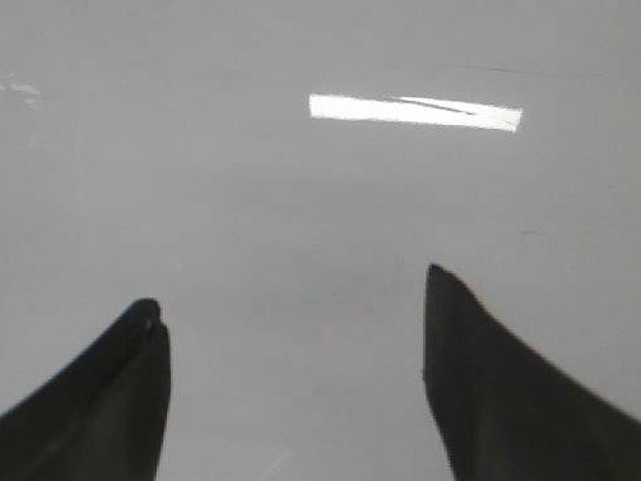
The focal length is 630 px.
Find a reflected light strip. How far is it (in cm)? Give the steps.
Position in the image: (421, 111)
Opposite edges: (309, 104), (520, 118)
Apparent span = √((520 − 309)² + (118 − 104)²) = 211 px
Real span ≈ 12.9 cm
Depth = focal length × real span ÷ apparent span = 630 × 12.9 ÷ 211 = 38.5 cm
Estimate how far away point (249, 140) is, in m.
0.404
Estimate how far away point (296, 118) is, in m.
0.400
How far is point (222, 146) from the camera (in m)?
0.407
